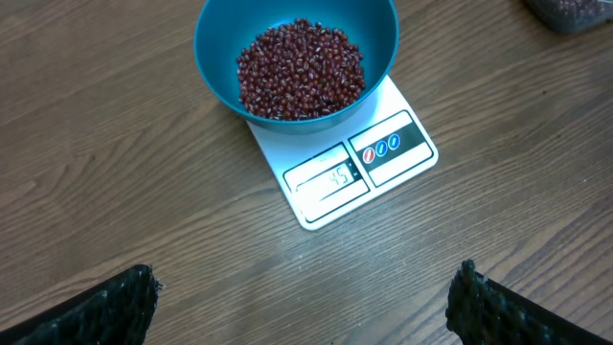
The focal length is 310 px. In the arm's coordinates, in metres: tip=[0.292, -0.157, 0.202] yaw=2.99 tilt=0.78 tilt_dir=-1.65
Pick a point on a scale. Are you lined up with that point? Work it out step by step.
Scale: pixel (337, 166)
Going straight down, the gripper lands at: (320, 278)
Error right in the image: about 0.017 m
Error up in the image: about 0.105 m
Image right, in the arm's axes = (cos(yaw), sin(yaw)) = (cos(2.99), sin(2.99)) = (-0.989, 0.151)
Image up, in the arm's axes = (-sin(yaw), cos(yaw)) = (-0.151, -0.989)
Move = error right * image right + error up * image up = 0.017 * (-0.989, 0.151) + 0.105 * (-0.151, -0.989) = (-0.033, -0.101) m
Goal = tip + move = (0.292, -0.157) + (-0.033, -0.101) = (0.259, -0.258) m
Length of the move = sqrt((-0.033)^2 + (-0.101)^2) = 0.106 m
Lined up (within 0.02 m)? 0.106 >= 0.02, so no
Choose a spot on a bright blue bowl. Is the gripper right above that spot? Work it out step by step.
Bright blue bowl: pixel (233, 19)
Going straight down, the gripper lands at: (320, 278)
Error right in the image: about -0.081 m
Error up in the image: about 0.230 m
Image right, in the arm's axes = (cos(yaw), sin(yaw)) = (cos(2.99), sin(2.99)) = (-0.989, 0.151)
Image up, in the arm's axes = (-sin(yaw), cos(yaw)) = (-0.151, -0.989)
Move = error right * image right + error up * image up = -0.081 * (-0.989, 0.151) + 0.230 * (-0.151, -0.989) = (0.045, -0.240) m
Goal = tip + move = (0.292, -0.157) + (0.045, -0.240) = (0.337, -0.397) m
Length of the move = sqrt(0.045^2 + (-0.240)^2) = 0.244 m
Lined up (within 0.02 m)? 0.244 >= 0.02, so no
